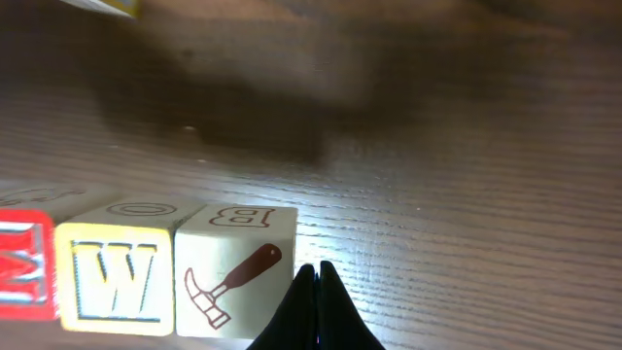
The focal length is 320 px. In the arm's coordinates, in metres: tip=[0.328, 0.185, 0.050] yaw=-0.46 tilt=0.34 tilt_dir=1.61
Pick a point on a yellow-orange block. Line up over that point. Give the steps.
Yellow-orange block: at (116, 277)
Where the gripper would land: (328, 229)
Error right in the picture ≈ -0.047 m
Error up in the picture ≈ 0.008 m, after correcting for the viewing angle (in raw pixels, the point is below the landing spot)
Picture right, in the arm's axes = (cos(yaw), sin(yaw)) = (cos(-0.46), sin(-0.46)) = (0.896, -0.444)
Picture up, in the arm's axes = (-sin(yaw), cos(yaw)) = (0.444, 0.896)
Move = error right × picture right + error up × picture up = -0.047 × (0.896, -0.444) + 0.008 × (0.444, 0.896) = (-0.039, 0.028) m
New position = tip + move = (0.328, 0.185) + (-0.039, 0.028) = (0.289, 0.213) m
Length of the move = √((-0.039)² + 0.028²) = 0.048 m
Already lined up (within 0.02 m)? 0.048 ≥ 0.02, so no
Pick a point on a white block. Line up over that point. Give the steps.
White block: at (233, 277)
Where the gripper would land: (328, 229)
Error right in the picture ≈ -0.017 m
Error up in the picture ≈ 0.009 m, after correcting for the viewing angle (in raw pixels, the point is below the landing spot)
Picture right, in the arm's axes = (cos(yaw), sin(yaw)) = (cos(-0.46), sin(-0.46)) = (0.896, -0.444)
Picture up, in the arm's axes = (-sin(yaw), cos(yaw)) = (0.444, 0.896)
Move = error right × picture right + error up × picture up = -0.017 × (0.896, -0.444) + 0.009 × (0.444, 0.896) = (-0.011, 0.016) m
New position = tip + move = (0.328, 0.185) + (-0.011, 0.016) = (0.317, 0.201) m
Length of the move = √((-0.011)² + 0.016²) = 0.019 m
Already lined up (within 0.02 m)? 0.019 < 0.02, so yes
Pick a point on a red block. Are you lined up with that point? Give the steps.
Red block: at (23, 267)
Where the gripper would land: (328, 229)
Error right in the picture ≈ -0.075 m
Error up in the picture ≈ 0.009 m, after correcting for the viewing angle (in raw pixels, the point is below the landing spot)
Picture right, in the arm's axes = (cos(yaw), sin(yaw)) = (cos(-0.46), sin(-0.46)) = (0.896, -0.444)
Picture up, in the arm's axes = (-sin(yaw), cos(yaw)) = (0.444, 0.896)
Move = error right × picture right + error up × picture up = -0.075 × (0.896, -0.444) + 0.009 × (0.444, 0.896) = (-0.063, 0.041) m
New position = tip + move = (0.328, 0.185) + (-0.063, 0.041) = (0.265, 0.226) m
Length of the move = √((-0.063)² + 0.041²) = 0.075 m
Lined up (within 0.02 m)? 0.075 ≥ 0.02, so no
